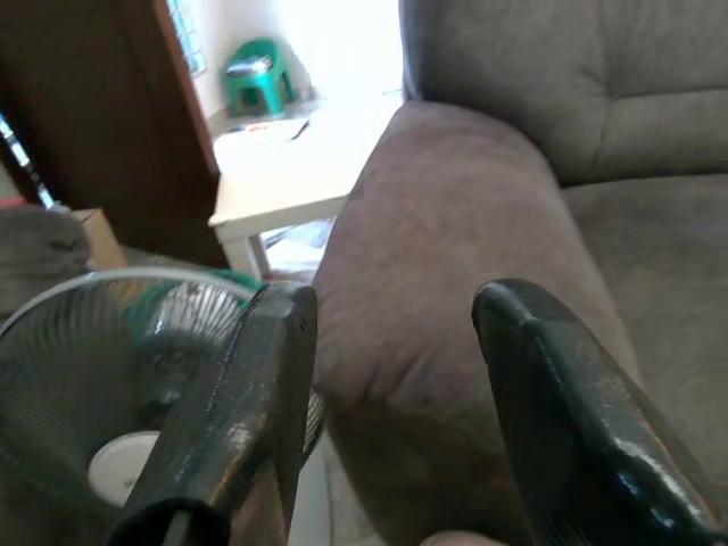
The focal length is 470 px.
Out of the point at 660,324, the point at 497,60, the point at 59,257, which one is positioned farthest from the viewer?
the point at 497,60

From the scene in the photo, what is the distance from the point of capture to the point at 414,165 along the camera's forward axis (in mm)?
514

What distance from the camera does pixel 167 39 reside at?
101.8 cm

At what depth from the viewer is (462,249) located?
0.364 m

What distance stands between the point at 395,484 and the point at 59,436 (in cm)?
30.9

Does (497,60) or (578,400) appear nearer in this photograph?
(578,400)

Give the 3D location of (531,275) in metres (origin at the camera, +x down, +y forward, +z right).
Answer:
(0.006, 0.350, 0.125)

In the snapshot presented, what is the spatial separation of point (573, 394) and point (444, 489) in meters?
0.424

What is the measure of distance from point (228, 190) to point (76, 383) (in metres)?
0.715

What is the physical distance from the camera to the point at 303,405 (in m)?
0.079

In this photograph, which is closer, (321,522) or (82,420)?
(82,420)

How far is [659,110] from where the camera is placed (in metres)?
0.688

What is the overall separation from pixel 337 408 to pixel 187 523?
293 millimetres

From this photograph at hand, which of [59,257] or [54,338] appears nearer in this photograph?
[54,338]

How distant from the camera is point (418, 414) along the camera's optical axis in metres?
0.315

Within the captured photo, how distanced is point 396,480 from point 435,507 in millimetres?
55

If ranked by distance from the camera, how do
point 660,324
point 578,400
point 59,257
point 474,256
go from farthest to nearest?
point 59,257 → point 660,324 → point 474,256 → point 578,400

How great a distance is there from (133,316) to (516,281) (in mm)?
431

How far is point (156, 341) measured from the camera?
0.483 metres

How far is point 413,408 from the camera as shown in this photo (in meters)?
0.313

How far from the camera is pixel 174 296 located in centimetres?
47.6

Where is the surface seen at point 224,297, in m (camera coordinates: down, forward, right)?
(0.031, 0.487, -0.152)

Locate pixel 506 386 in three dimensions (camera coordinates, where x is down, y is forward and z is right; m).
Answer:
(0.022, 0.087, 0.026)
